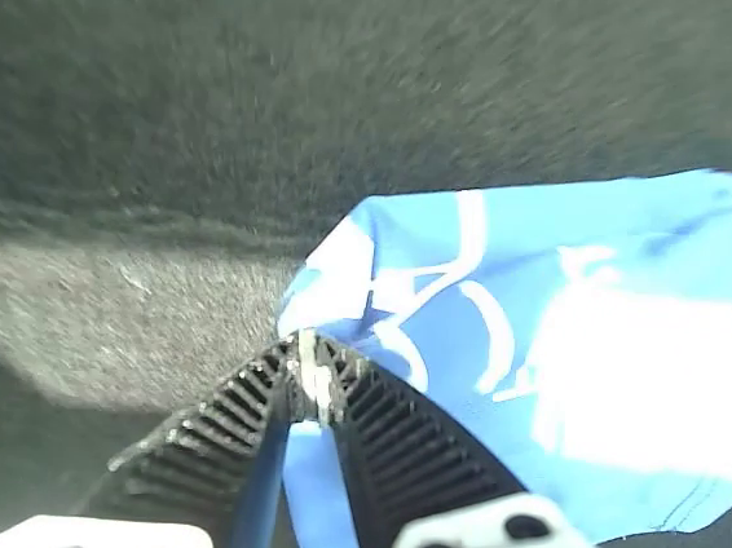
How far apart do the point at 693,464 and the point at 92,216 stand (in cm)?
18.9

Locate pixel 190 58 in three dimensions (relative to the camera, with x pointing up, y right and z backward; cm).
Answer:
(4.9, -4.0, -13.3)

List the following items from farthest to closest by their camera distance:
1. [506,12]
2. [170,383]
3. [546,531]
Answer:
[170,383] > [506,12] > [546,531]

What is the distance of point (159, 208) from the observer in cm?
15.4

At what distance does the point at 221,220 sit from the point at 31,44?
5.8 centimetres

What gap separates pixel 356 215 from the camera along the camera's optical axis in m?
0.152

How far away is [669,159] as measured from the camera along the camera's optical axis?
0.147 m

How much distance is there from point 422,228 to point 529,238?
1.06 inches

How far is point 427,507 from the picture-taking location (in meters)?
0.083

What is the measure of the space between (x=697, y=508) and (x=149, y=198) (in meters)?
0.190

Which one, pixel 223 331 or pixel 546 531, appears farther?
pixel 223 331

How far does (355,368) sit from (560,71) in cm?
8.3

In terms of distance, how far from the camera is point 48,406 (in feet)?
0.624

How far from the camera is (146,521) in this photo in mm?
79

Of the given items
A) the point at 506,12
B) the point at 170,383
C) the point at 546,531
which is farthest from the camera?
the point at 170,383

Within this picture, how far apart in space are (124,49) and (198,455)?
9.3cm

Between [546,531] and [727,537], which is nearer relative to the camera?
[546,531]

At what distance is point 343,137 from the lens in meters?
0.144

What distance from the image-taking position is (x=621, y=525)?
0.188 metres

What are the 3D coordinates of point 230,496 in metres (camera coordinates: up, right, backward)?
(-0.032, -0.019, -0.084)

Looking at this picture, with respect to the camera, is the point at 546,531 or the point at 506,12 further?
the point at 506,12

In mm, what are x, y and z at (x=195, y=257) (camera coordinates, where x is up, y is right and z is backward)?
(4, -47, -162)

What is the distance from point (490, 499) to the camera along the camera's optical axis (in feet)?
0.273
